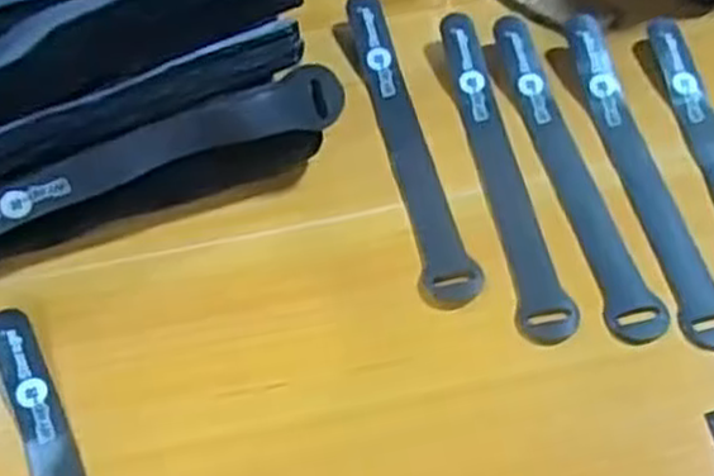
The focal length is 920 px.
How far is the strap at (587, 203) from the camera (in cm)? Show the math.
Edge pixels: (493, 26), (649, 342)
Real span ≈ 17.5 cm
Span in pixels = √((649 − 493)² + (342 − 26)²) = 352 px
Distance from the camera = focal length × real span ÷ span in pixels = 920 × 17.5 ÷ 352 = 45.7 cm
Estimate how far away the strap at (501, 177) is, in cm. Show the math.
Edge pixels: (440, 23), (556, 343)
Real span ≈ 16.9 cm
Span in pixels = √((556 − 440)² + (343 − 23)²) = 340 px
Distance from the camera = focal length × real span ÷ span in pixels = 920 × 16.9 ÷ 340 = 45.7 cm
